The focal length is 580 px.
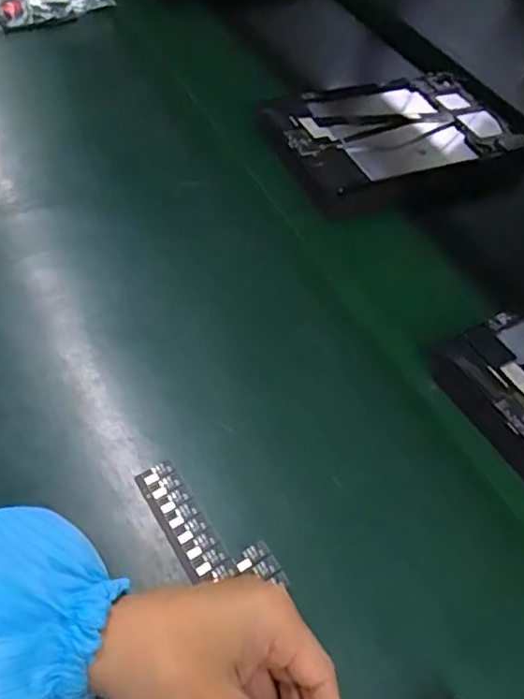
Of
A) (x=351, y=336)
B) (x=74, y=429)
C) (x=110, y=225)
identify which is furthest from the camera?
(x=110, y=225)

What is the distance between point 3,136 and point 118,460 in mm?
321

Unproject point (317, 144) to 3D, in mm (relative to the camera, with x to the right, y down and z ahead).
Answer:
(49, -183, 512)

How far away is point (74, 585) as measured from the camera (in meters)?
0.25

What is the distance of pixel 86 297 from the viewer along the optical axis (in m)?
0.42

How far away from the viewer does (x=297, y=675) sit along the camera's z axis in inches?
10.06

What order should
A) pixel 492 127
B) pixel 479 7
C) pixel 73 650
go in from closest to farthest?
pixel 73 650
pixel 492 127
pixel 479 7

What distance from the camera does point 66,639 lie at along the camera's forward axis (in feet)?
0.74

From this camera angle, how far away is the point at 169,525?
12.94 inches

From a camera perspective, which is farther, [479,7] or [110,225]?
[479,7]

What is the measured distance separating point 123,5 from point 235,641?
2.255 ft

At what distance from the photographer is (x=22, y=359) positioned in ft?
1.24

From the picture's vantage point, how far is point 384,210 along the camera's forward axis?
1.615 ft

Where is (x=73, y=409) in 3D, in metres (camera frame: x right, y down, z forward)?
(-0.119, 0.038, 0.364)

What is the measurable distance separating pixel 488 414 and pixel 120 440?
23.3 cm

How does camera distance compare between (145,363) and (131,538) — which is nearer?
(131,538)

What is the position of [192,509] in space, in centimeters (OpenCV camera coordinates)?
(-4.1, 9.3, 33.6)

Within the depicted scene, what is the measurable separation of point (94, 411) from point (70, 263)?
0.474 feet

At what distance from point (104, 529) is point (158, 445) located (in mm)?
56

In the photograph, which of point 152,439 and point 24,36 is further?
point 24,36

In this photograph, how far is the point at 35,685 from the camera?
21.5 cm

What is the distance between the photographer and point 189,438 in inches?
14.13

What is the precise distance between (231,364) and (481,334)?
18.0 centimetres
